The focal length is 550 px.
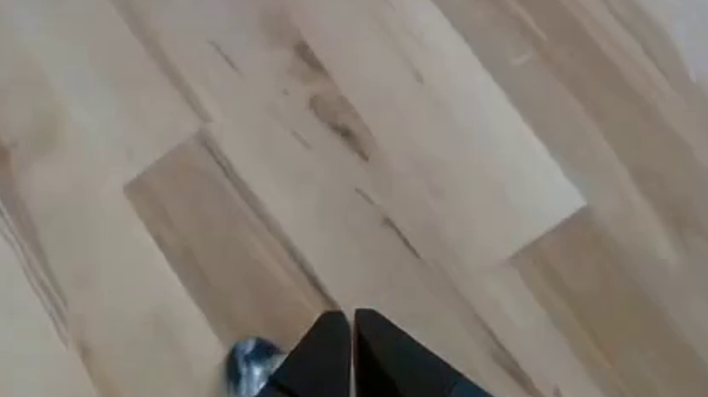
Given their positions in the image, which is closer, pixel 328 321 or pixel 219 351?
pixel 328 321

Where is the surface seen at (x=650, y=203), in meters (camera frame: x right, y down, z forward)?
(0.096, 0.002, 0.190)

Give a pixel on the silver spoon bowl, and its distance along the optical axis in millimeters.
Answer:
(244, 356), 187 millimeters

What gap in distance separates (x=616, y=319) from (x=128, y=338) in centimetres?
16.8

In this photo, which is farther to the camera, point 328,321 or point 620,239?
point 620,239

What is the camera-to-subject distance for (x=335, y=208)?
0.641 feet

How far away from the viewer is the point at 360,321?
0.097 meters

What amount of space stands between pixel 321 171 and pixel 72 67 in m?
0.106

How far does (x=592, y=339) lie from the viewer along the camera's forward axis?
0.186 m

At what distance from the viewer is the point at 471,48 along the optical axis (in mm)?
199

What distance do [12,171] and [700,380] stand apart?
25.3 cm

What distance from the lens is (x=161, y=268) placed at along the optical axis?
0.196 metres

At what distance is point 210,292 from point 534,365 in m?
0.113

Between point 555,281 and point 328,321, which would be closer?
point 328,321

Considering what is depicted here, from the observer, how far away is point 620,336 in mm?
186

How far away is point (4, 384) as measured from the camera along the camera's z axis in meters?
0.195

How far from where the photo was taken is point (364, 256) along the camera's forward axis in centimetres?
19.3

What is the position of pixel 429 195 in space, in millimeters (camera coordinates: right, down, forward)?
(25, -1, 194)
